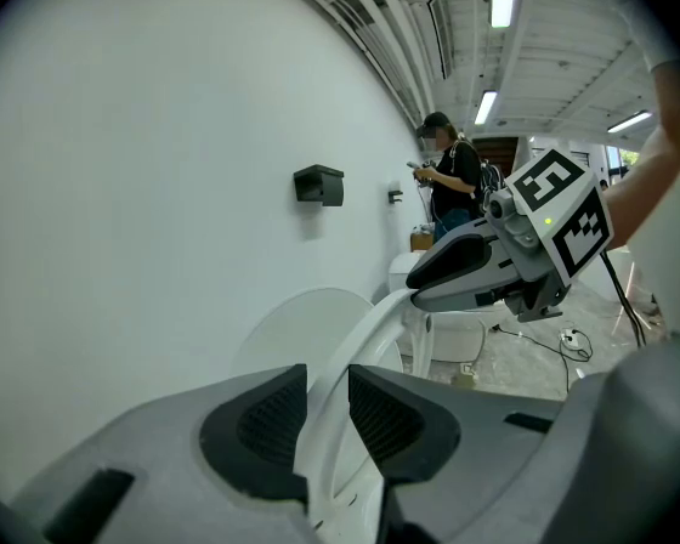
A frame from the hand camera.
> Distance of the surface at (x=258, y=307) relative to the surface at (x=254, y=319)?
3.6 cm
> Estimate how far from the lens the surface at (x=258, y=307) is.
48.9 cm
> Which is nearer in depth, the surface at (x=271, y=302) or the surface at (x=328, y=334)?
the surface at (x=328, y=334)
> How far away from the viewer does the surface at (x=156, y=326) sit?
26.3 cm
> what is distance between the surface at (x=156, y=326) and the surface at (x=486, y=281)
52.2 cm
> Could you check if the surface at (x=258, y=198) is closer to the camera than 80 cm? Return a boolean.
true
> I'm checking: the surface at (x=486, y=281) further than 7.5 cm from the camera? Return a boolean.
true
